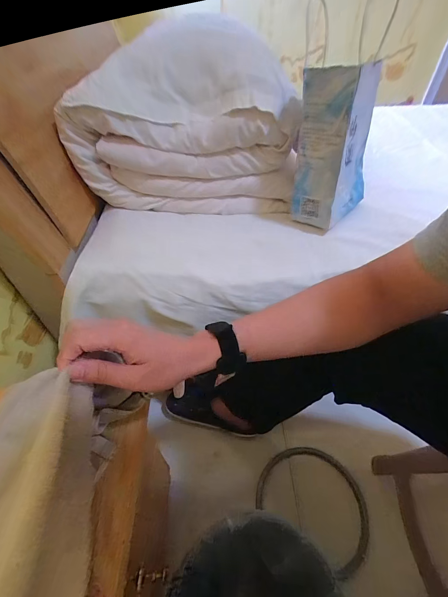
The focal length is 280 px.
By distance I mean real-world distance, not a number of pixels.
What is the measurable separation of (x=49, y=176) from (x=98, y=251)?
0.534 ft

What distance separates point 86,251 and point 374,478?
86.0 centimetres

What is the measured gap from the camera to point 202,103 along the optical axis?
1.907 feet

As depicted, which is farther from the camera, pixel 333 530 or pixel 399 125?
pixel 399 125

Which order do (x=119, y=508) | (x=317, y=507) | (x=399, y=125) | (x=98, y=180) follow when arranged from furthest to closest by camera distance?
(x=399, y=125) > (x=317, y=507) > (x=98, y=180) > (x=119, y=508)

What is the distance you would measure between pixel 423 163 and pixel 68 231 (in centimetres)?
119.1

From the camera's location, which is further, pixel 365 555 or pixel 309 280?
pixel 365 555

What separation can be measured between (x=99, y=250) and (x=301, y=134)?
44.7 centimetres

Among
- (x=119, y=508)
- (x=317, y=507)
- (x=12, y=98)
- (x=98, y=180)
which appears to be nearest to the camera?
(x=119, y=508)

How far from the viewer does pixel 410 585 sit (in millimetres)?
590

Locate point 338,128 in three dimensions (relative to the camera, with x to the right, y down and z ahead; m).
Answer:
(0.199, -0.297, 0.494)

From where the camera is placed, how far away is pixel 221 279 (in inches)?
22.09

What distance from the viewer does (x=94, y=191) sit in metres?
0.642

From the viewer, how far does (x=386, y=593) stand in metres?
0.586

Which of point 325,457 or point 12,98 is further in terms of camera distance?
point 325,457

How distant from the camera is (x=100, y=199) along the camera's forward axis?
25.84 inches

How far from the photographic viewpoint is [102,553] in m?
0.266

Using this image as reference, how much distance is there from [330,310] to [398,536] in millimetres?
675

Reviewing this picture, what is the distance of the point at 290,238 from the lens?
604 mm

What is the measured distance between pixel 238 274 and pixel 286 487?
548 mm

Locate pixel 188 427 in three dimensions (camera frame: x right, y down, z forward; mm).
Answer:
(-94, 343, 755)

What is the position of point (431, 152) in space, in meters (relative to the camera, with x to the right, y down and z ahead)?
(0.766, -0.539, 1.046)

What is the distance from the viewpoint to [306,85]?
1.728 feet
